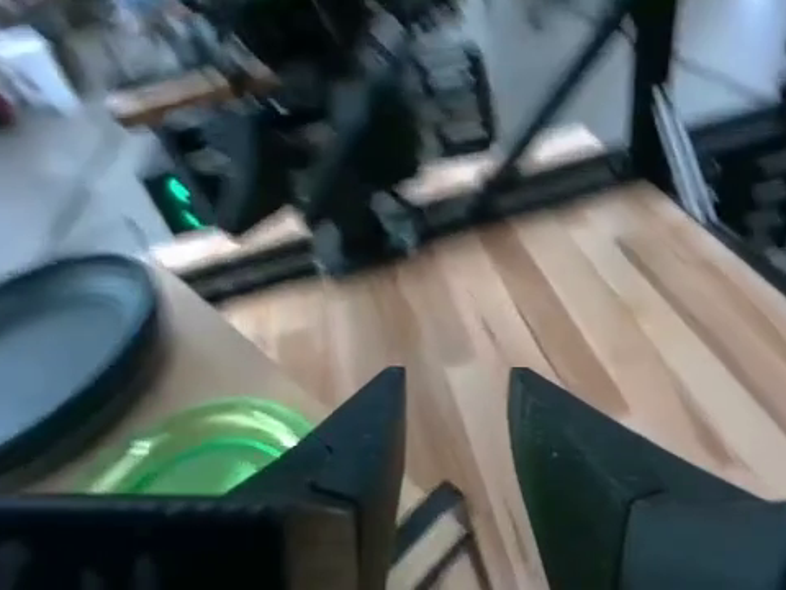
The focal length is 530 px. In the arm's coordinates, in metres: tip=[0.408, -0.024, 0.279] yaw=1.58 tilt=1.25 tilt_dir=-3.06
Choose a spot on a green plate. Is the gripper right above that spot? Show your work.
Green plate: at (212, 444)
Spot straight below the gripper: below the image
Error right in the image ≈ -0.155 m
Error up in the image ≈ 0.101 m
Image right, in the arm's axes = (cos(yaw), sin(yaw)) = (cos(1.58), sin(1.58)) = (-0.009, 1.000)
Image up, in the arm's axes = (-sin(yaw), cos(yaw)) = (-1.000, -0.009)
Move = error right × image right + error up × image up = -0.155 × (-0.009, 1.000) + 0.101 × (-1.000, -0.009) = (-0.100, -0.156) m
Target = tip + move = (0.408, -0.024) + (-0.100, -0.156) = (0.308, -0.180) m
Length of the move = √((-0.100)² + (-0.156)²) = 0.185 m
Lined up (within 0.02 m)? 0.185 ≥ 0.02, so no
